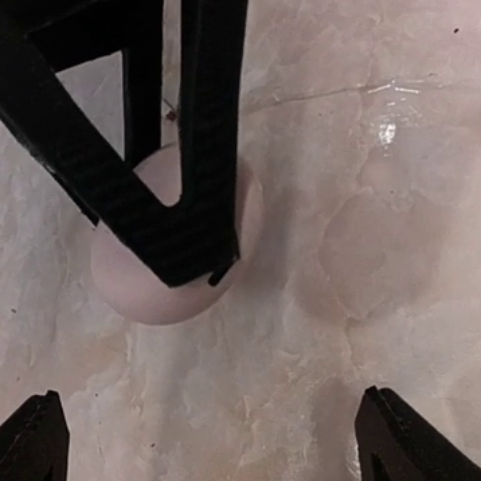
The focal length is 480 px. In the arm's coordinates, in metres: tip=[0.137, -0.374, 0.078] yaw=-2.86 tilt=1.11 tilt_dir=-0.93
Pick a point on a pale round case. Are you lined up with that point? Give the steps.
Pale round case: at (125, 280)
Spot straight below the gripper: (331, 418)
Gap right in the picture: about -0.010 m
Gap up in the picture: about 0.029 m
Picture right, in the arm's axes = (cos(yaw), sin(yaw)) = (cos(-2.86), sin(-2.86)) = (-0.961, -0.278)
Picture up, in the arm's axes = (-sin(yaw), cos(yaw)) = (0.278, -0.961)
Move = gap right * picture right + gap up * picture up = -0.010 * (-0.961, -0.278) + 0.029 * (0.278, -0.961) = (0.018, -0.025) m
Target = tip + move = (0.137, -0.374) + (0.018, -0.025) = (0.155, -0.399) m
Distance to move = sqrt(0.018^2 + (-0.025)^2) = 0.031 m
Lined up (within 0.02 m)? 0.031 >= 0.02, so no
